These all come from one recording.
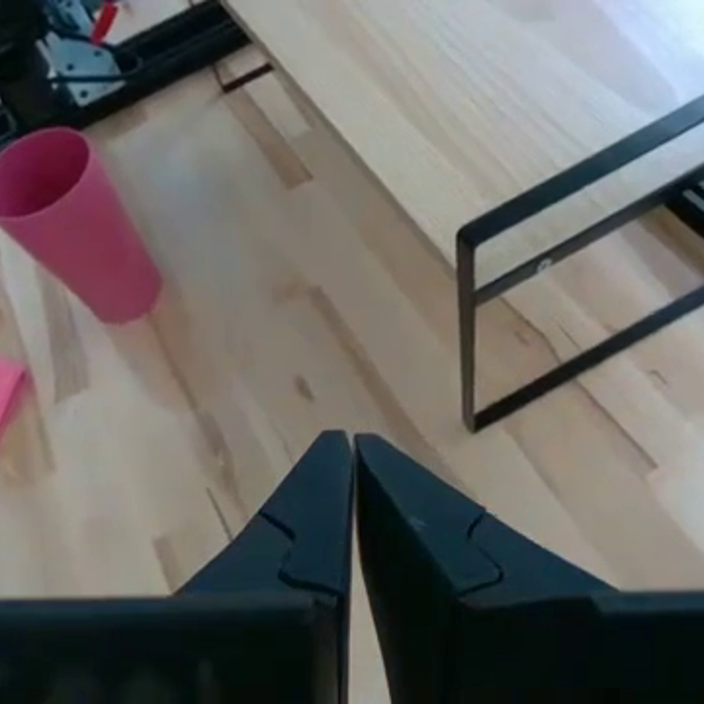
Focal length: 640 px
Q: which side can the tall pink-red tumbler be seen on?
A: left
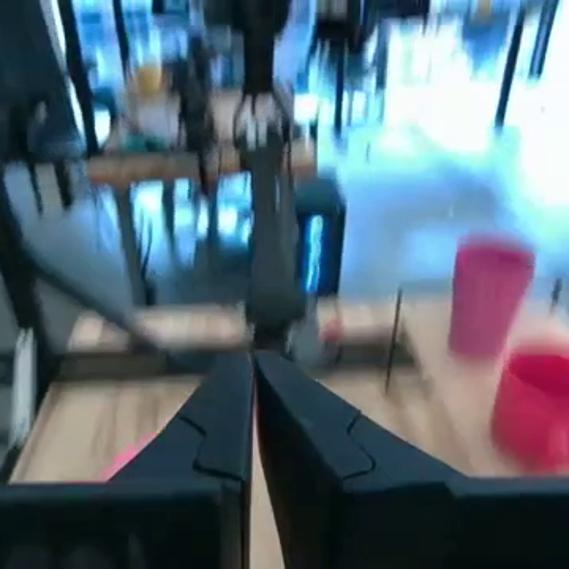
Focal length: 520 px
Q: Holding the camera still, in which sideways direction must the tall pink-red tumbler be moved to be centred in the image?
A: left
